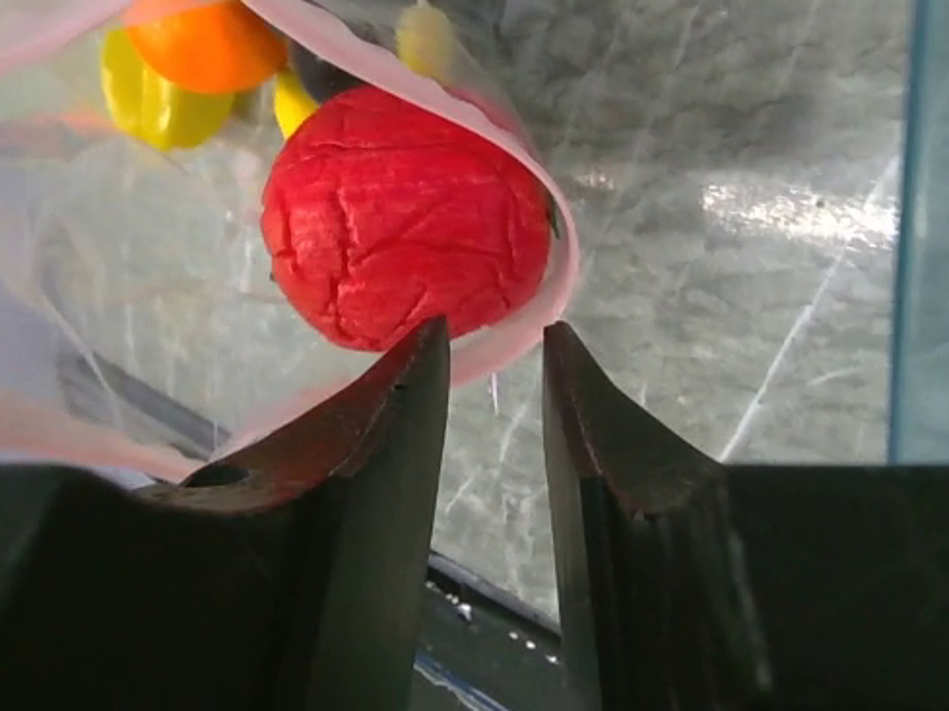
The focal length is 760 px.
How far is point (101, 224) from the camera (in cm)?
56.5
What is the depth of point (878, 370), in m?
0.235
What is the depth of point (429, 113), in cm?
16.7
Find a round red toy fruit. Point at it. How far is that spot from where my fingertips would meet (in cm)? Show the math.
Where the fingertips would meet: pixel (492, 339), depth ≈ 14.9 cm
Round red toy fruit: pixel (402, 220), depth ≈ 16.3 cm
Ahead = object depth - fingertip depth = 16.3 - 14.9 = 1.4 cm
Right of the fingertips ≈ -2.0 cm
Down from the fingertips ≈ -2.4 cm
Straight-line distance = √(ahead² + right² + down²) = √(1.4² + (-2.0)² + (-2.4)²) = 3.4 cm
